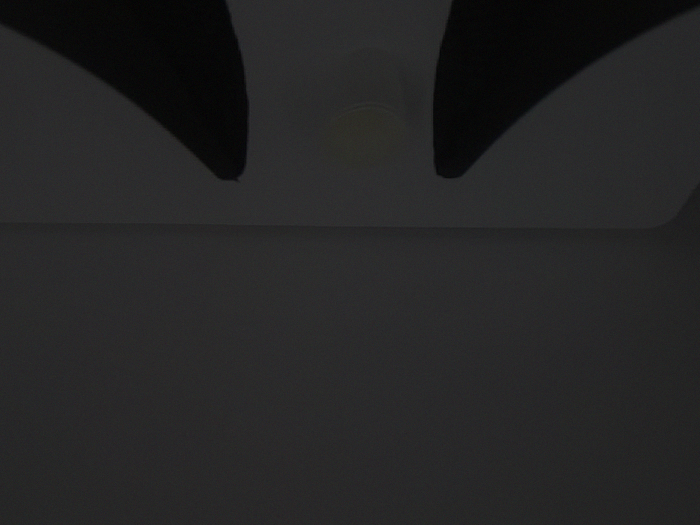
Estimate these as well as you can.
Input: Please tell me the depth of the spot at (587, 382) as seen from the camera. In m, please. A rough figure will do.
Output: 0.58
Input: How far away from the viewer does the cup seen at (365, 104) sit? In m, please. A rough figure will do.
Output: 0.42
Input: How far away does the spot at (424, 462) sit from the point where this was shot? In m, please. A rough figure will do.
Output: 0.54
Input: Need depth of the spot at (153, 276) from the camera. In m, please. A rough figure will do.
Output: 0.70
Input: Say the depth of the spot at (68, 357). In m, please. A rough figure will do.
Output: 0.64
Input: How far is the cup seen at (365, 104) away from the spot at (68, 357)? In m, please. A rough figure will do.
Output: 0.46
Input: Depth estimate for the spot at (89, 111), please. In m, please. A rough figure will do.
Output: 0.56
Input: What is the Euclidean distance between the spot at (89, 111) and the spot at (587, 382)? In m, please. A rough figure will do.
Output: 0.60
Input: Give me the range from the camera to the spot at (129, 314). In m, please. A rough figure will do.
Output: 0.67
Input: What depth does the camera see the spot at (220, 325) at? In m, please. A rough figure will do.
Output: 0.65
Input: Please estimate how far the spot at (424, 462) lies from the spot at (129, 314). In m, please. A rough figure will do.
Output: 0.40
